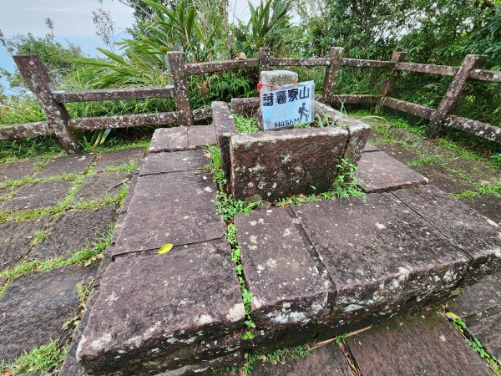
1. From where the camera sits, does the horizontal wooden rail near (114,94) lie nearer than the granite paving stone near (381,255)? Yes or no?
No
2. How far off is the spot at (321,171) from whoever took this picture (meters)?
1.33m
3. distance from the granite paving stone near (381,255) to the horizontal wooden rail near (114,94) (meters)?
2.34m
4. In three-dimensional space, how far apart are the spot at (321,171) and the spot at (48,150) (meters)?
2.60m
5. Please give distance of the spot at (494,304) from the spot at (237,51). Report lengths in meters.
2.85m
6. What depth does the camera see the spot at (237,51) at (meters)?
2.87m
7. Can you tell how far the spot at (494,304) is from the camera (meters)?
1.26m
